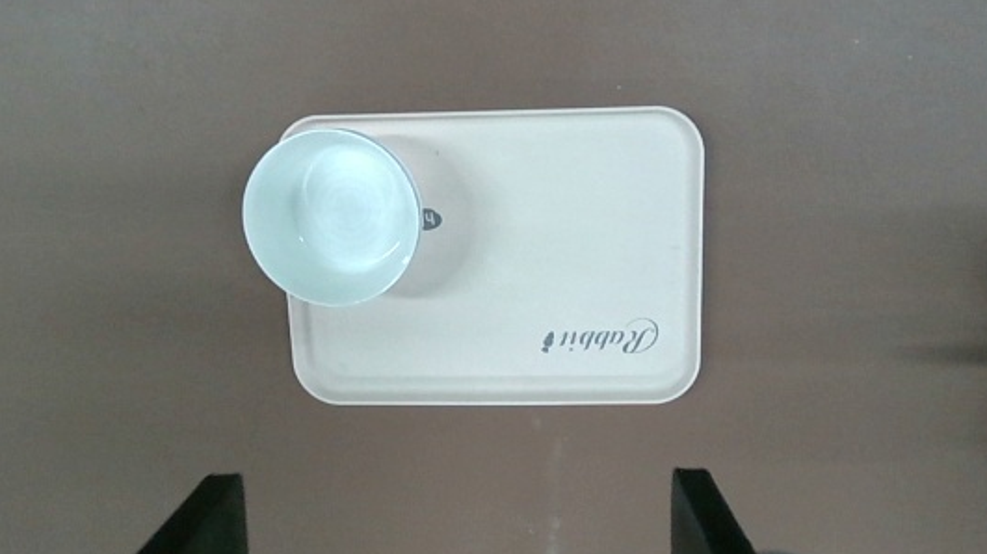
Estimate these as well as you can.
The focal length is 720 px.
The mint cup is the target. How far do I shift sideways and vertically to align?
left by 0.119 m, then up by 0.037 m

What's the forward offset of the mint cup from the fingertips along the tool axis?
around 0.361 m

